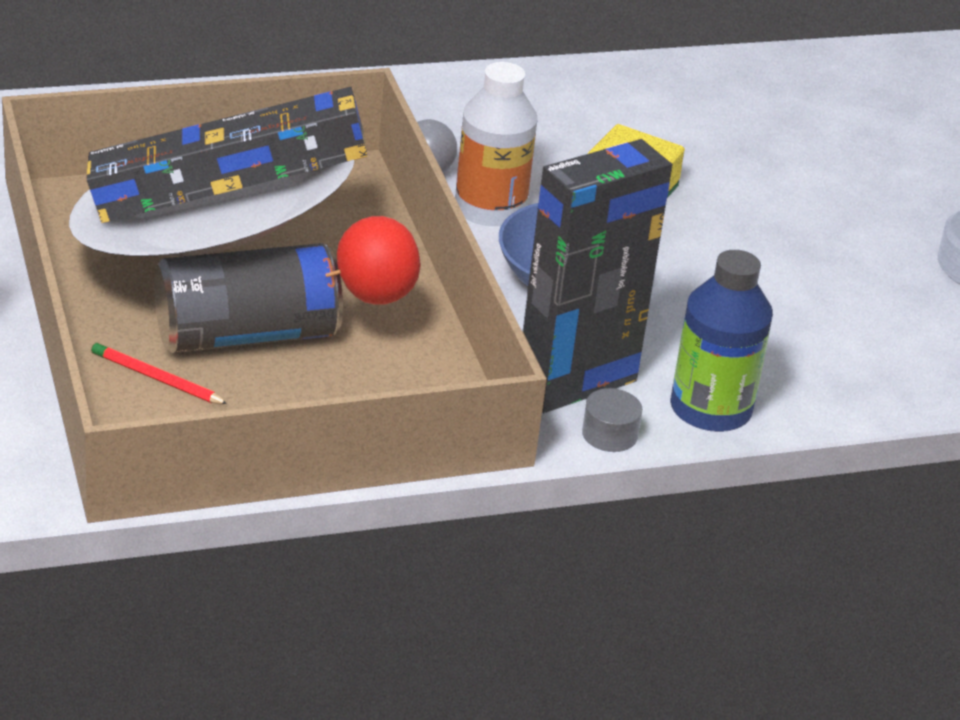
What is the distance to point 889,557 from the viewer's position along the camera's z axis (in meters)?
2.487

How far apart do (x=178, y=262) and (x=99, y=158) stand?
0.376 feet

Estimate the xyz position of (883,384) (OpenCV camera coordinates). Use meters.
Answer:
(0.290, 0.018, 1.637)

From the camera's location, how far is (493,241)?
173.7 centimetres

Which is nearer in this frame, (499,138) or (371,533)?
(499,138)

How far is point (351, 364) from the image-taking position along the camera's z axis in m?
1.596

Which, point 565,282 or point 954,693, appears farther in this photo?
point 954,693

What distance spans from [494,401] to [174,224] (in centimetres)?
29.4

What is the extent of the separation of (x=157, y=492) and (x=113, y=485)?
30 mm

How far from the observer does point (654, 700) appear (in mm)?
2284

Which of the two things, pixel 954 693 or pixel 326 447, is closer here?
pixel 326 447

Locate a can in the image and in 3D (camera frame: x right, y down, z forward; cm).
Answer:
(247, 297), at (-15.9, -4.3, 155.8)

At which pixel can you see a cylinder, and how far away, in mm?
(612,420), 1536 mm

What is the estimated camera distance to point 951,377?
5.415 ft

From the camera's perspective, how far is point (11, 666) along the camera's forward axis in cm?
224.3

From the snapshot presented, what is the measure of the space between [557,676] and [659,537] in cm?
25.0

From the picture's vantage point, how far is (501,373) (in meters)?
1.560

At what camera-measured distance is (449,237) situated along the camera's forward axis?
164.8 centimetres

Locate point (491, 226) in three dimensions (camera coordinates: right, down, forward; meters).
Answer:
(0.009, -0.103, 1.752)
